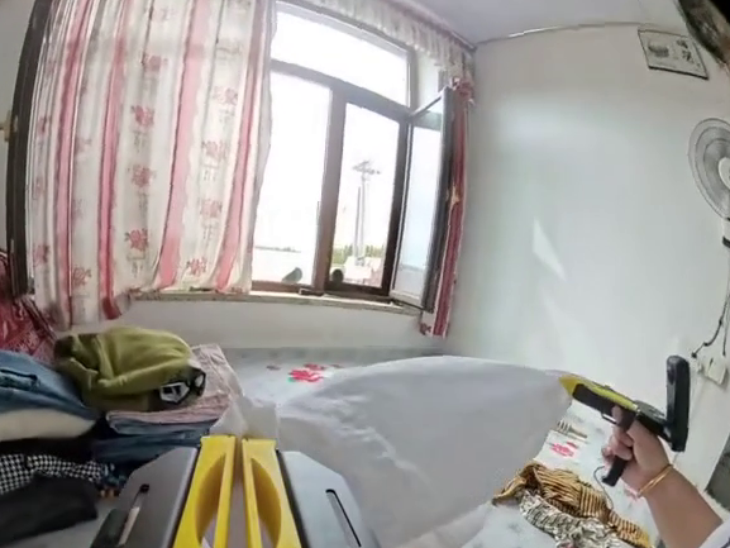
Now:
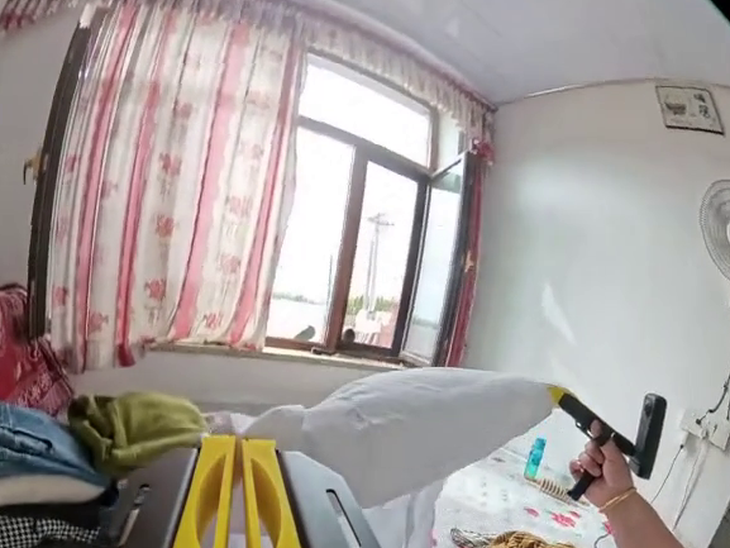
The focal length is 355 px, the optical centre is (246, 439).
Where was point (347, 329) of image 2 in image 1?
[334, 270]
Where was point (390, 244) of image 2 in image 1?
[376, 193]
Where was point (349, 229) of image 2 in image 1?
[331, 170]
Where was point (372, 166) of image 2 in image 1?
[350, 107]
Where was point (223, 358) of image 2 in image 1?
[210, 303]
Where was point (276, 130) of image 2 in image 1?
[249, 75]
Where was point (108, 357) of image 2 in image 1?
[93, 311]
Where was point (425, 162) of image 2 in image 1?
[405, 101]
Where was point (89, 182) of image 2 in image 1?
[61, 141]
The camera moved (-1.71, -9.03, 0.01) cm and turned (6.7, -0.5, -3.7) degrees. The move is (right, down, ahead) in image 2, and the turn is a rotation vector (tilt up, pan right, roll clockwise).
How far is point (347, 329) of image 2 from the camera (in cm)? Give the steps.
Match in image 1: (334, 270)
Lens distortion: too large to triangulate
Depth by eye: about 258.6 cm
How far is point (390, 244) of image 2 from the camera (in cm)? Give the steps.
Match in image 1: (376, 193)
Lens distortion: too large to triangulate
Depth by eye: about 239.1 cm
